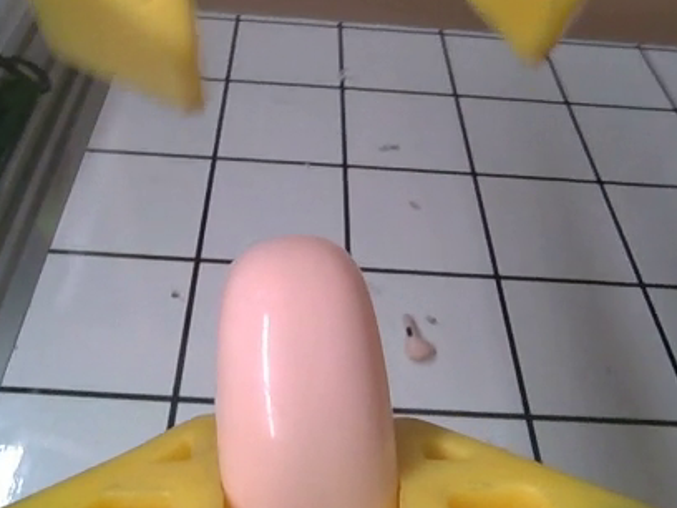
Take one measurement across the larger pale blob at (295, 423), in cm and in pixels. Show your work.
Actual size ~ 1.9 cm
Edge pixels: (218, 429), (390, 416)
Size in pixels = sqrt((390 - 218)**2 + (429 - 416)**2) = 172 px
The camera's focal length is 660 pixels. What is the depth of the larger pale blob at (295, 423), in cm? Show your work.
Distance = focal length * actual size / size in pixels = 660 * 1.9 / 172 = 7.3 cm
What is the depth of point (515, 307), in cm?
42.3
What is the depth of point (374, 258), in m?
0.44
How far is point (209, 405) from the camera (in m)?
0.36
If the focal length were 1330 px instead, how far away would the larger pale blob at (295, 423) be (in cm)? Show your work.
Distance = focal length * actual size / size in pixels = 1330 * 1.9 / 172 = 14.7 cm
